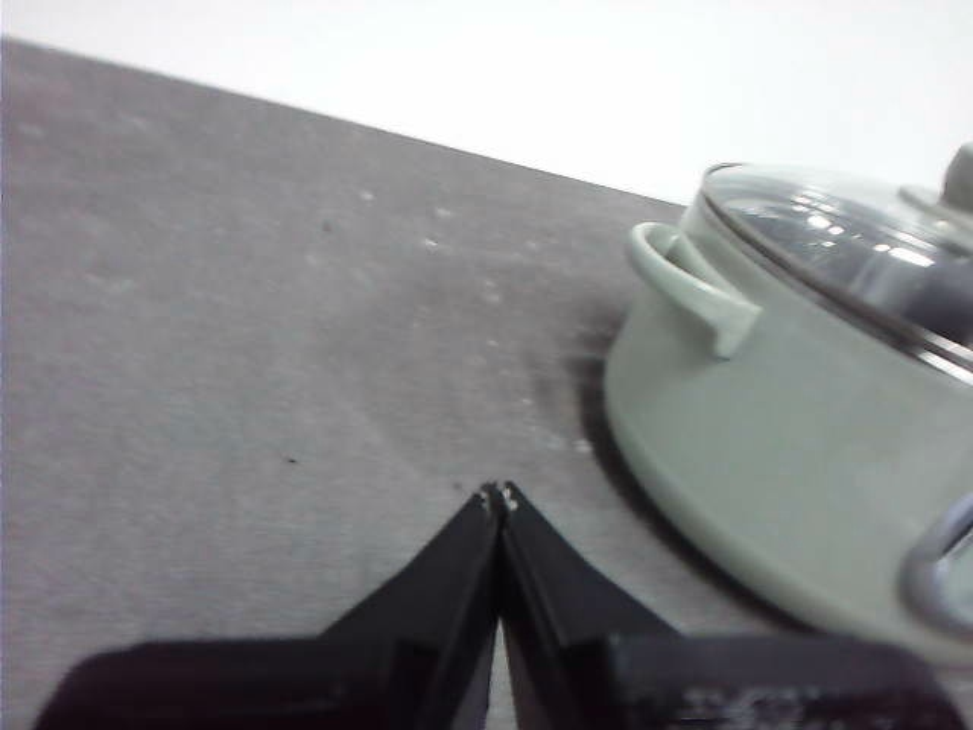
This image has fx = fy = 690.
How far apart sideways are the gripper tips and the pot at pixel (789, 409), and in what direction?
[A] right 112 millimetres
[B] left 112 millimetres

[A] right 112 millimetres

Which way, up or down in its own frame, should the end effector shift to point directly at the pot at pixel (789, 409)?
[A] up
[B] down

[B] down

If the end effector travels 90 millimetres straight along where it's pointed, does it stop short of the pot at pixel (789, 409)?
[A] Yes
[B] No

[A] Yes

